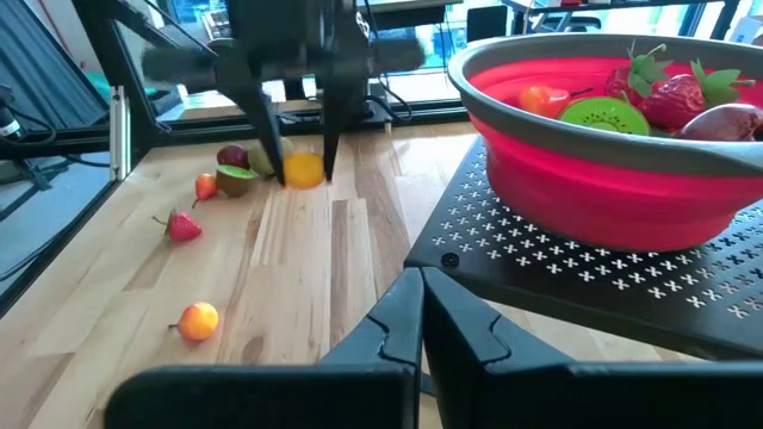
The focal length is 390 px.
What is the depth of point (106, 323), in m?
0.357
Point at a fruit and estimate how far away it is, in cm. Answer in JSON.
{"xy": [608, 113], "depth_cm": 21.7}
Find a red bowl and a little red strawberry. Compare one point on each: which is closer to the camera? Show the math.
Red bowl: at (628, 192), depth ≈ 16.4 cm
Little red strawberry: at (184, 228), depth ≈ 44.5 cm
Comparison: 16.4 < 44.5
Closer: red bowl
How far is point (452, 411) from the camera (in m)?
0.075
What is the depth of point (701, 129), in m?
0.183
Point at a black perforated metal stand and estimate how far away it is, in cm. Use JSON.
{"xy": [676, 299], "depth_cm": 18.4}
